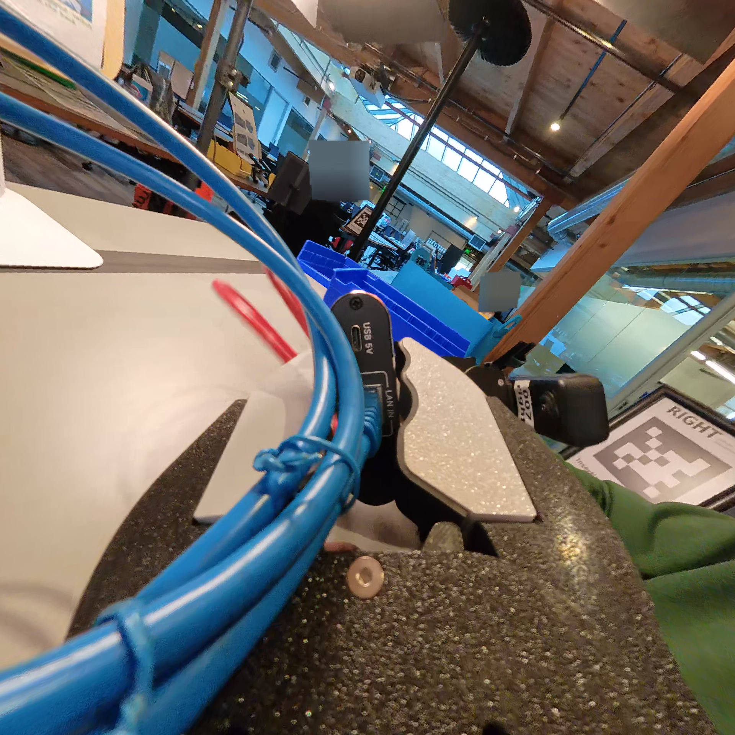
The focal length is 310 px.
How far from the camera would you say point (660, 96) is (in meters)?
2.699

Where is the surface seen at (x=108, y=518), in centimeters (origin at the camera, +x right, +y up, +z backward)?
(-14.2, -8.3, -16.9)

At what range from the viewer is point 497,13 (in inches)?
45.69

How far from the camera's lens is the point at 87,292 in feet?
0.973

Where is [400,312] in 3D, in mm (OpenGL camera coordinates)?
(75, 123, -692)

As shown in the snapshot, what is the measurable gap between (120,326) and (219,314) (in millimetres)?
122

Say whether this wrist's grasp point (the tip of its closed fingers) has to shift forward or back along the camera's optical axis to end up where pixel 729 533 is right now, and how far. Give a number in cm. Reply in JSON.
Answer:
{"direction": "forward", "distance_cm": 18.2}

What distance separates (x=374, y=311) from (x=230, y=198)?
5.6 centimetres

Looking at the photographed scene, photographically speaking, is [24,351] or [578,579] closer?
[578,579]

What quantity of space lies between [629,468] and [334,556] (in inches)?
32.84

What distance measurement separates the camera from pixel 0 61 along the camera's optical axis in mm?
1174

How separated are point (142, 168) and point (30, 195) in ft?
1.600

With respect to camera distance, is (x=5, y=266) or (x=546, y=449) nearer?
(x=546, y=449)

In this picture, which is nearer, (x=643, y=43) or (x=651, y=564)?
(x=651, y=564)

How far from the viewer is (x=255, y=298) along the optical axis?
493 millimetres

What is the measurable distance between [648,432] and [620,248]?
4.117 feet

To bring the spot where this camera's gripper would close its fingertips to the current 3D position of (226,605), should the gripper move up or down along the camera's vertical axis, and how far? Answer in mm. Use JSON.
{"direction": "down", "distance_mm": 43}

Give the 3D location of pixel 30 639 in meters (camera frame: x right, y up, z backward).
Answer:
(-0.136, -0.110, -0.124)

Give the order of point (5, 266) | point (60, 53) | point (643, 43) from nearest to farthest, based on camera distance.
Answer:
point (60, 53) → point (5, 266) → point (643, 43)

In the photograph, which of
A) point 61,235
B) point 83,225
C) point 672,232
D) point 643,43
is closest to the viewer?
point 61,235

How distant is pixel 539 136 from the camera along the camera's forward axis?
483.8 cm

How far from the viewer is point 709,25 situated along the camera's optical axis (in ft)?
4.407

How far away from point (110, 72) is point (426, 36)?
470 mm

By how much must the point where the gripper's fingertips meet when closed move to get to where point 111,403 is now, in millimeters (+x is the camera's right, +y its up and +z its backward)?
(-183, -36, -78)

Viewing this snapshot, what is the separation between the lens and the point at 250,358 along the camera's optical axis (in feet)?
1.172

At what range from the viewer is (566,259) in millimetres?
1608

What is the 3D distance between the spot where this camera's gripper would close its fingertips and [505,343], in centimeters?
177.7
